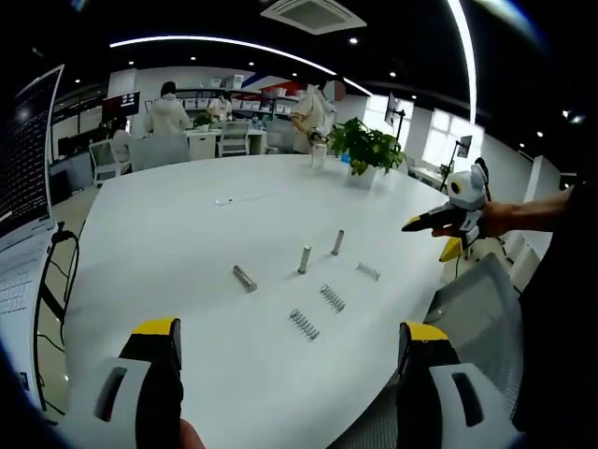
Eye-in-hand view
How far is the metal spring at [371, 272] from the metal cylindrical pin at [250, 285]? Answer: Approximately 9.9 inches.
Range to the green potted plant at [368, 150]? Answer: Somewhere near 31.7 inches.
